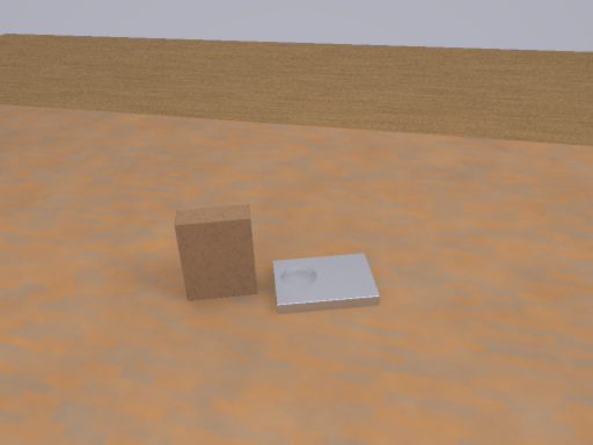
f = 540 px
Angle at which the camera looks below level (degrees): 31 deg
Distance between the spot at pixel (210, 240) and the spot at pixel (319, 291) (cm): 10 centimeters
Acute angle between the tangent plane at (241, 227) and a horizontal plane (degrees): 90 deg
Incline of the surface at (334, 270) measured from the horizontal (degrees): 0 deg
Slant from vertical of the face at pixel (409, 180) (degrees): 90 deg
